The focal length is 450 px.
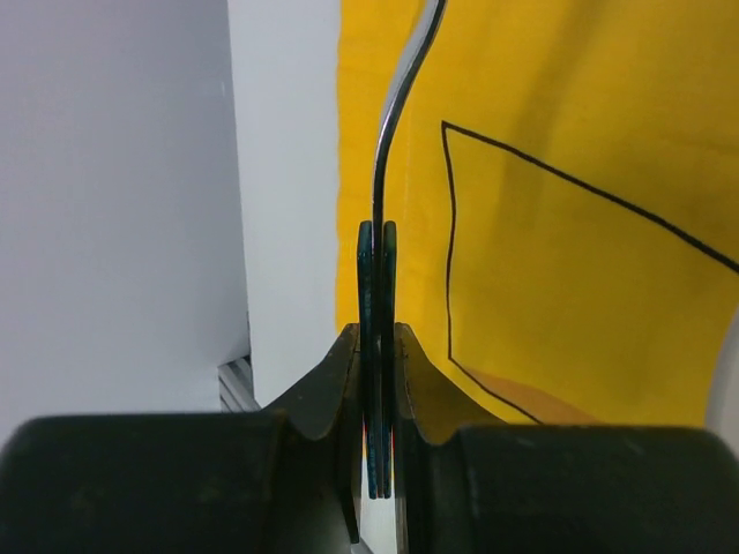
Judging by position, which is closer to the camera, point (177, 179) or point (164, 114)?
point (164, 114)

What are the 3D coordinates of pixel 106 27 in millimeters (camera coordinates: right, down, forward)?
(-166, -154, 275)

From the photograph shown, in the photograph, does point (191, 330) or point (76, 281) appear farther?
point (191, 330)

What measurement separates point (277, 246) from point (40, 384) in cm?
24.6

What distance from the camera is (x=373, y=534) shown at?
291 millimetres

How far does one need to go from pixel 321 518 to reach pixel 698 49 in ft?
0.371

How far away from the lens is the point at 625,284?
0.385 feet

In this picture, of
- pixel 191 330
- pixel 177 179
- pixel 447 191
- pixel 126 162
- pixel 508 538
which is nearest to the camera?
pixel 508 538

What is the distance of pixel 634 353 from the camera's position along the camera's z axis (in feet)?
0.397

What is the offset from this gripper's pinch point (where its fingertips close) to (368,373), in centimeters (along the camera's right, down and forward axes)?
(-0.3, 0.6, -3.2)

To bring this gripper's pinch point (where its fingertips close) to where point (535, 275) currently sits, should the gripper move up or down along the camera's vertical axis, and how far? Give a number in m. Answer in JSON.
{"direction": "up", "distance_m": 0.020}

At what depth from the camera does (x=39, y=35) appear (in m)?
0.258

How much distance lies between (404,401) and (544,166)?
0.079 metres

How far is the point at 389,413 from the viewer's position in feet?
0.392

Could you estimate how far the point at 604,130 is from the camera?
4.34 inches

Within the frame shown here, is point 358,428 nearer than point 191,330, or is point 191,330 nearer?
point 358,428

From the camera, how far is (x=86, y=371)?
37.7cm

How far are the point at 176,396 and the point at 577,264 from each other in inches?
17.11

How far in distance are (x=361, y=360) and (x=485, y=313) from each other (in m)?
0.059

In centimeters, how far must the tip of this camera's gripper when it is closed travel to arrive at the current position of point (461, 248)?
4.2

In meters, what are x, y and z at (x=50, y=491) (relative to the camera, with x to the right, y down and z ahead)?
(-0.023, 0.015, 0.031)

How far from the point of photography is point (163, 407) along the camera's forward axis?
0.450 m

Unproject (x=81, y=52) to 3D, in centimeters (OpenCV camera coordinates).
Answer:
(-18.0, -13.8, 27.3)

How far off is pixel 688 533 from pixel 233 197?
0.381 meters

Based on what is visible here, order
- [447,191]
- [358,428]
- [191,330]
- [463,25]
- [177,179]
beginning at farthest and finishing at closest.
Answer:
[191,330] → [177,179] → [447,191] → [463,25] → [358,428]

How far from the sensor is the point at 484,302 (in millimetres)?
157

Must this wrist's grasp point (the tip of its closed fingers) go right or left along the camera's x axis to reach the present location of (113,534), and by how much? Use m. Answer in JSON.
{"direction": "left", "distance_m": 0.018}
